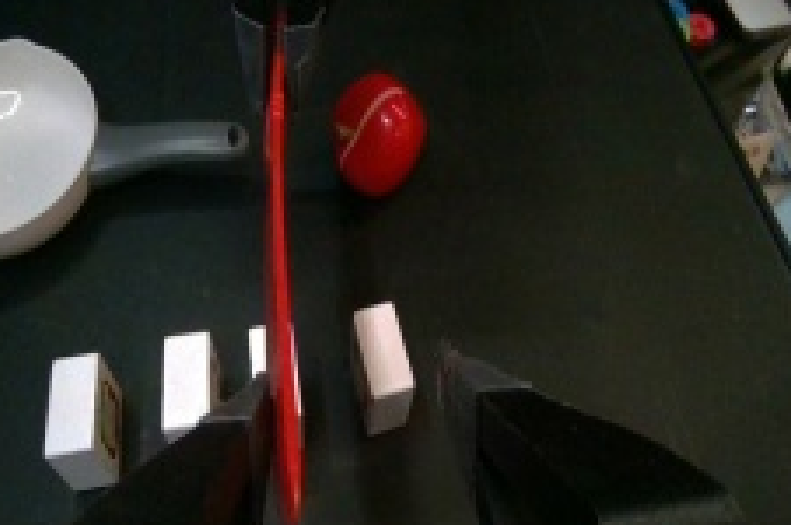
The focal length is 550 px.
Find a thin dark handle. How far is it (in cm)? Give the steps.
Pixel: (169, 141)
Edge pixels: (92, 155), (239, 155)
Size in the image = 239 − 92 = 147 px
True size ≈ 9.5 cm
Depth = focal length × true size ÷ size in the image = 550 × 9.5 ÷ 147 = 35.5 cm
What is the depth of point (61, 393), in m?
0.266
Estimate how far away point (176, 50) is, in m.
0.443
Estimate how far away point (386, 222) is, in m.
0.367
